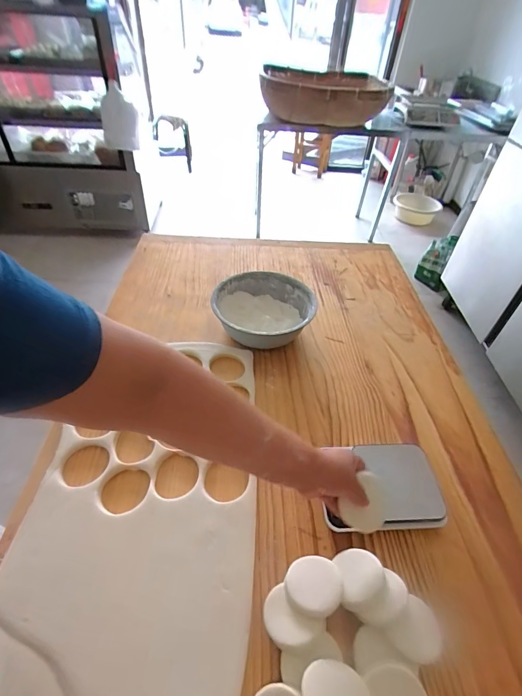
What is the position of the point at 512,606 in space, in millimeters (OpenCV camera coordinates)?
(322, 332, 462)

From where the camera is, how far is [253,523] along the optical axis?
0.494m

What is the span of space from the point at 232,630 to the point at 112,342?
0.365 metres

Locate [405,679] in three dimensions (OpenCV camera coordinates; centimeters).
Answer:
(15.2, 34.9, 37.8)

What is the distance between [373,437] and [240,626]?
1.094ft

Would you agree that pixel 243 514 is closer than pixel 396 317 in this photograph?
Yes

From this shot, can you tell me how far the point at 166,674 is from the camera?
15.33 inches

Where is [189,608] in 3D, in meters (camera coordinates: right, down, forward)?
(-0.086, 0.313, 0.432)

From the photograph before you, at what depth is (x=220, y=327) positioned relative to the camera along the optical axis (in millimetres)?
808

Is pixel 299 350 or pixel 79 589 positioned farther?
pixel 299 350

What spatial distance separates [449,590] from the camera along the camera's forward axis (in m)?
0.463

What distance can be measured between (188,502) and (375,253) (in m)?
0.939

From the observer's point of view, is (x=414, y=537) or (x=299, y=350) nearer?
(x=414, y=537)

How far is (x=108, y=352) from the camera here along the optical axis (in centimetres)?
27.8

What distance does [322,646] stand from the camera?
403 millimetres

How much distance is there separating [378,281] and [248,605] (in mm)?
812

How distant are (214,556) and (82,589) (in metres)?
0.160

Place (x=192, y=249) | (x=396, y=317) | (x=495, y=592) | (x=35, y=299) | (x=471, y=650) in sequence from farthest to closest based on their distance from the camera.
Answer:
(x=192, y=249), (x=396, y=317), (x=495, y=592), (x=471, y=650), (x=35, y=299)

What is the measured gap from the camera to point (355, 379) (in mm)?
720

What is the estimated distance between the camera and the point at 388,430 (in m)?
0.621

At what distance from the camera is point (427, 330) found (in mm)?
834

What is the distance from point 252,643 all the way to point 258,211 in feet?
6.413

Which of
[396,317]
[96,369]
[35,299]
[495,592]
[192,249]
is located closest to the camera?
[35,299]
